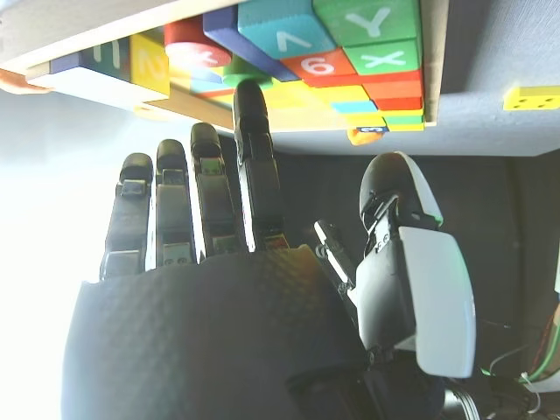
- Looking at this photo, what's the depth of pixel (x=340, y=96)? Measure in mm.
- 180 millimeters
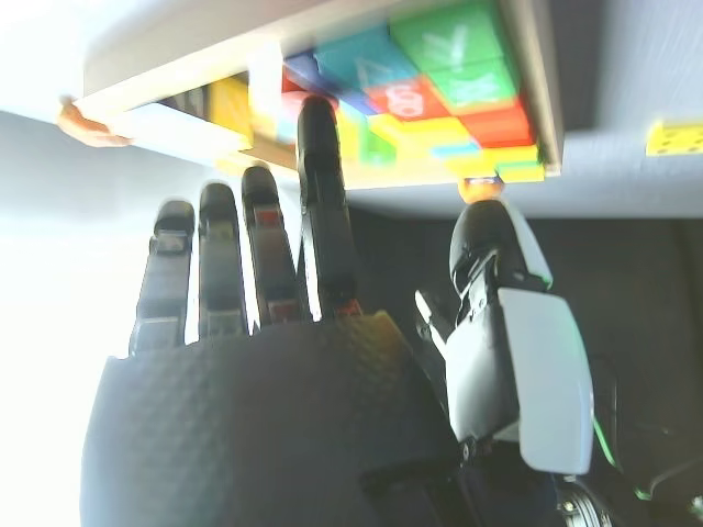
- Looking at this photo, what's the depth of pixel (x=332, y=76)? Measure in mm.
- 140 millimeters
